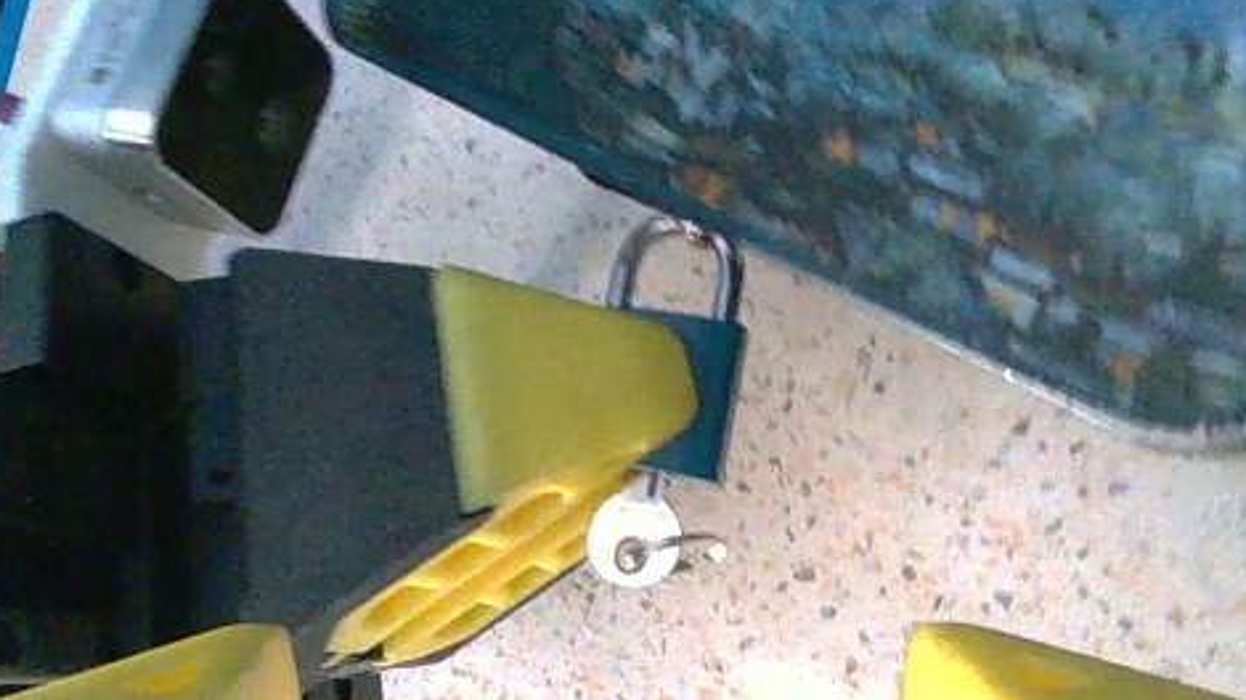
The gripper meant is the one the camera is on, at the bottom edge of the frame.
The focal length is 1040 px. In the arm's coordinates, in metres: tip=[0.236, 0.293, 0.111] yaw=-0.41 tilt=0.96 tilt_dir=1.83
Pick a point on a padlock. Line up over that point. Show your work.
Padlock: pixel (717, 340)
Spot straight below the gripper: (1017, 614)
Error right in the picture ≈ -0.022 m
Error up in the picture ≈ 0.042 m
Picture right, in the arm's axes = (cos(yaw), sin(yaw)) = (cos(-0.41), sin(-0.41)) = (0.917, -0.399)
Picture up, in the arm's axes = (-sin(yaw), cos(yaw)) = (0.399, 0.917)
Move = error right × picture right + error up × picture up = -0.022 × (0.917, -0.399) + 0.042 × (0.399, 0.917) = (-0.003, 0.047) m
Target = tip + move = (0.236, 0.293) + (-0.003, 0.047) = (0.233, 0.340) m
Length of the move = √((-0.003)² + 0.047²) = 0.047 m
Lined up to begin with (within 0.02 m)? 0.047 ≥ 0.02, so no
